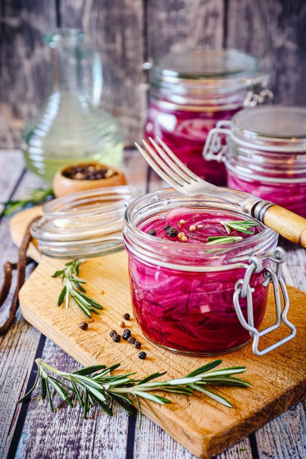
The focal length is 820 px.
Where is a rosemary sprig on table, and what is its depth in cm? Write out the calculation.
Location: (128, 387)
Edge pixels: (18, 400), (249, 384)
Apparent size = √((249 - 18)² + (400 - 384)²) = 232 px
Real size ≈ 13.9 cm
Depth = focal length · real size / apparent size = 820 · 13.9 / 232 = 49.1 cm
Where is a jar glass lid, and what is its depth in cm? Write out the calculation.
Location: (84, 223)
Edge pixels: (38, 243), (140, 194)
Apparent size = √((140 - 38)² + (243 - 194)²) = 113 px
Real size ≈ 8.4 cm
Depth = focal length · real size / apparent size = 820 · 8.4 / 113 = 61.0 cm
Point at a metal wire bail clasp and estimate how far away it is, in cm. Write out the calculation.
Location: (248, 294)
Edge pixels: (264, 354), (276, 247)
Apparent size = √((276 - 264)² + (354 - 247)²) = 108 px
Real size ≈ 6.4 cm
Depth = focal length · real size / apparent size = 820 · 6.4 / 108 = 48.6 cm
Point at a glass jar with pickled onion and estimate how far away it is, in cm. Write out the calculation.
Location: (197, 271)
Edge pixels: (158, 191), (234, 348)
Apparent size = √((234 - 158)² + (348 - 191)²) = 174 px
Real size ≈ 10.6 cm
Depth = focal length · real size / apparent size = 820 · 10.6 / 174 = 50.0 cm
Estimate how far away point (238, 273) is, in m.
0.49
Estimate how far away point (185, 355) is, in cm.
51.7
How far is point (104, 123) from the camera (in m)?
0.82
